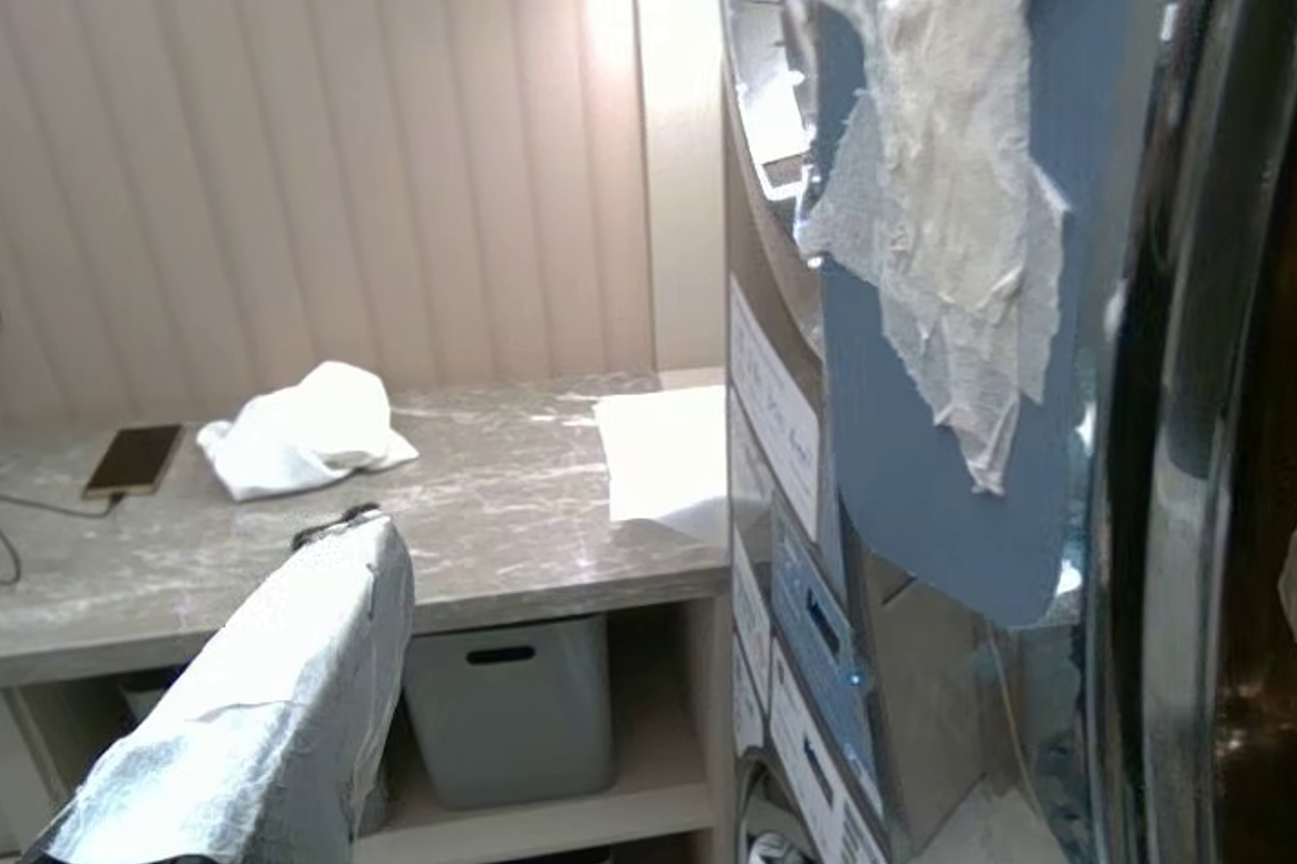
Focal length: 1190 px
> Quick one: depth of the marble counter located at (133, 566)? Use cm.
124.8
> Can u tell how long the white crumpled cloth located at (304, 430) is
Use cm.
21.2
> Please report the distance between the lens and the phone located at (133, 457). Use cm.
143.9
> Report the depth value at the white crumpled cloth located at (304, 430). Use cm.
137.4
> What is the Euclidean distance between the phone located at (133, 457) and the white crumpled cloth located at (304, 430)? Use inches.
9.6
